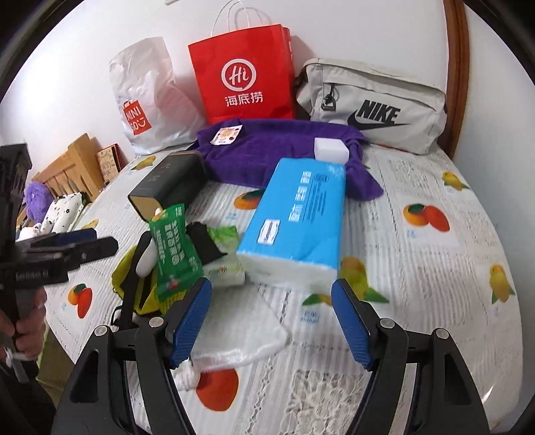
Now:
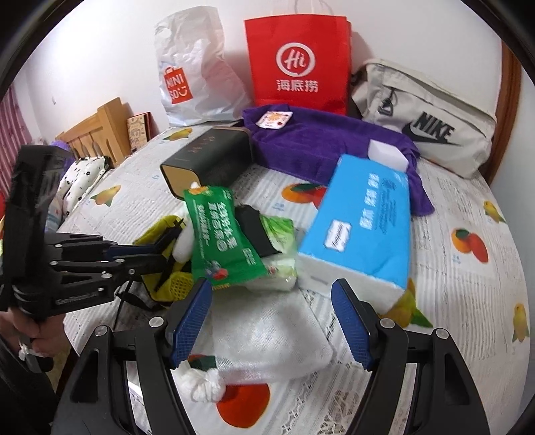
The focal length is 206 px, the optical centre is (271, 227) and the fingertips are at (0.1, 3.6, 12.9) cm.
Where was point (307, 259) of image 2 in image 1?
[245, 256]
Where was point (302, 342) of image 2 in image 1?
[259, 328]
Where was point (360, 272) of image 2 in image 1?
[289, 259]
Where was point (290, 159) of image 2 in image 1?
[238, 172]
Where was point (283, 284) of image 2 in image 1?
[235, 281]
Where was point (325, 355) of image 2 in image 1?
[281, 337]
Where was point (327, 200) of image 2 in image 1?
[262, 204]
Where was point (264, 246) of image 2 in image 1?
[211, 252]
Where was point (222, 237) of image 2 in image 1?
[175, 252]
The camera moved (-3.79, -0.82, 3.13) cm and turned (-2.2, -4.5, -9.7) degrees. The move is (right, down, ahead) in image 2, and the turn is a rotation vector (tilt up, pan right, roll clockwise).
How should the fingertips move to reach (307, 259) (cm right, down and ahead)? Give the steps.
Match in image 1: (245, 256)
Lens distortion: small
With the camera's turn undone = (245, 256) rotated by (2.2, 4.5, 9.7) degrees = (258, 244)
Shift in x = 258 - 307 = -49 px
Pixels from centre = 258 - 271 = -13 px
Depth = (focal length * move right - pixels from centre * move ahead) / shift = (206 * (-3.79) - (-13) * 3.13) / (-49) = (-780.74 - (-40.69)) / (-49) = -740.05 / (-49) = 15.1 cm
Right of the camera = (x - centre x) * depth / focal length = (307 - 271) * 15.1 / 206 = 2.6 cm
Down from the camera = (y - centre y) * depth / focal length = (259 - 227) * 15.1 / 206 = 2.3 cm
Offset = (right, down, depth) - fingertips = (2.6, 2.3, 15.1) - (0.1, 3.6, 12.9) = (2.5, -1.3, 2.2) cm
Between the fingers? no
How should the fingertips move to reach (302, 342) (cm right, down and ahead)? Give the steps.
Match in image 1: (259, 328)
Lens distortion: too large to triangulate
Estimated depth ~ 14.8 cm
Right of the camera ~ 2.5 cm
Down from the camera ~ 9.4 cm
Offset = (right, down, depth) - fingertips = (2.5, 9.4, 14.8) - (0.1, 3.6, 12.9) = (2.4, 5.8, 1.9) cm
Between the fingers? no
